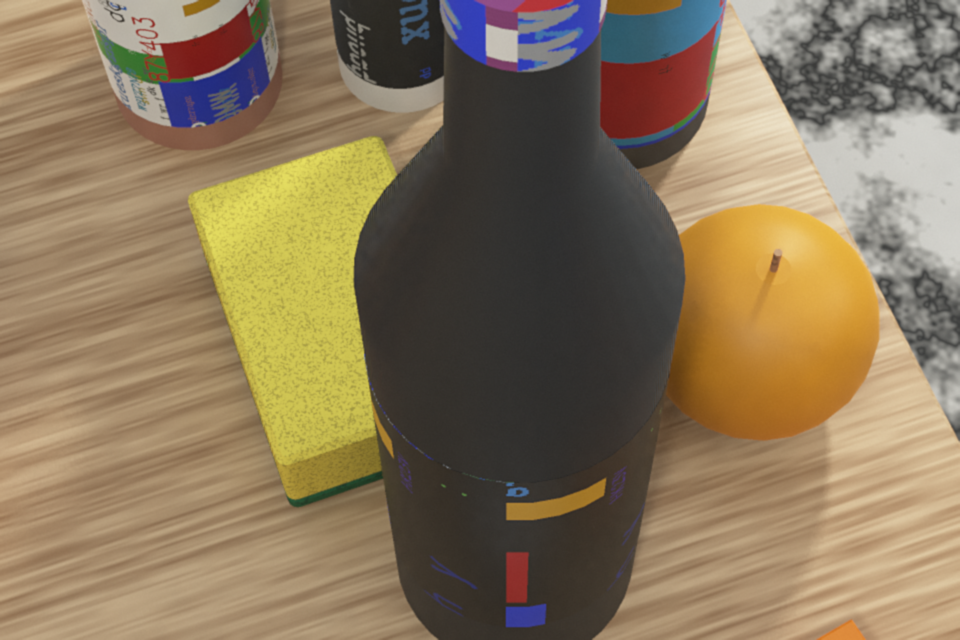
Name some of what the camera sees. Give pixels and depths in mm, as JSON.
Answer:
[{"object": "bottle", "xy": [518, 334], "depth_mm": 377}]

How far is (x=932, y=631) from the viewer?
0.561 m

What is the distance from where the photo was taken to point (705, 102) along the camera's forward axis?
63.7cm

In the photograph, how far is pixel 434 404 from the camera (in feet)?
1.305

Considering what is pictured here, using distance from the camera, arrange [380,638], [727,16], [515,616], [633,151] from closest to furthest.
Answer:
1. [515,616]
2. [380,638]
3. [633,151]
4. [727,16]

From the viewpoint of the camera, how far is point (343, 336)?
1.866 feet

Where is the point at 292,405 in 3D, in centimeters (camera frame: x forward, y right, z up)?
(55.8, -5.8, -2.7)

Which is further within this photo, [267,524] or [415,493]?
[267,524]

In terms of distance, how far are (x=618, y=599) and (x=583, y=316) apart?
19.7 centimetres

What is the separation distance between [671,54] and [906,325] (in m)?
0.841

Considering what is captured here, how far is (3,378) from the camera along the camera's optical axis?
606 mm

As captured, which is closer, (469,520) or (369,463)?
(469,520)

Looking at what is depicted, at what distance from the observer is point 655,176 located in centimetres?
64.0

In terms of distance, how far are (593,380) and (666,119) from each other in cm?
24.6

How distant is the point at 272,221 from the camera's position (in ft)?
1.931

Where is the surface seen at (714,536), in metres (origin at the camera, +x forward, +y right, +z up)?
(0.577, 0.075, -0.070)

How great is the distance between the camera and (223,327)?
0.614 meters

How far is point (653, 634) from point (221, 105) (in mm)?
235
